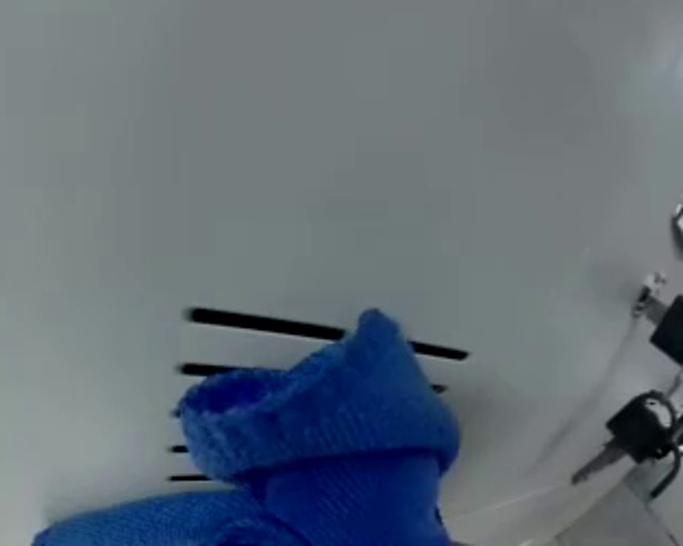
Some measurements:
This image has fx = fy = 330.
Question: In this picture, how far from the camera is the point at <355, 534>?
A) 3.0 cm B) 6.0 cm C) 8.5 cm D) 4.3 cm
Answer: B)

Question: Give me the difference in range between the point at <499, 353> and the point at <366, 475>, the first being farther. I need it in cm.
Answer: 2.4 cm.

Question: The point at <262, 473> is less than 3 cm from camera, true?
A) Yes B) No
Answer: B)

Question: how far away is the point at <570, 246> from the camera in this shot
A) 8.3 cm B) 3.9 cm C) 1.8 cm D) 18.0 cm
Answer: A)

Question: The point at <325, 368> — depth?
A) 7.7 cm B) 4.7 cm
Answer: A)

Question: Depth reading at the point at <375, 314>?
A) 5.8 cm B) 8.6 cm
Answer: B)

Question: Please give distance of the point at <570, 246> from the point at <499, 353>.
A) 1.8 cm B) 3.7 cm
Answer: B)

